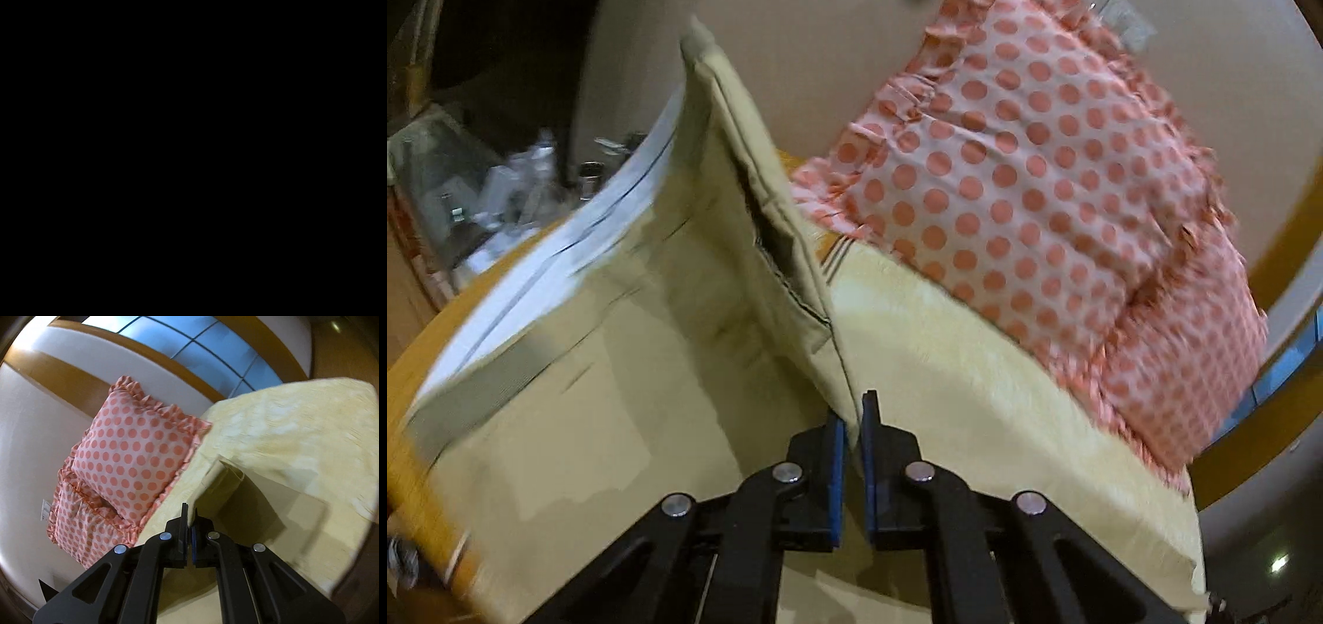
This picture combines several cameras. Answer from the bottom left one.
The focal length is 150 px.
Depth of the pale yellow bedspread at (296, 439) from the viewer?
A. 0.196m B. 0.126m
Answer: B
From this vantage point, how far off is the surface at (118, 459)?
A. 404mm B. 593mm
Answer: A
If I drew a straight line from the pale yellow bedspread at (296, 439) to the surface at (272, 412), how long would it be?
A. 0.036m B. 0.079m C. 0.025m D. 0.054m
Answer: B
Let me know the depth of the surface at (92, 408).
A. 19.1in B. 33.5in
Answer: A
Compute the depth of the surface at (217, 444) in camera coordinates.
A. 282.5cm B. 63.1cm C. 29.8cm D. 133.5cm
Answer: C
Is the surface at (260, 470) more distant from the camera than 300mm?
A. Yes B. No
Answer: B
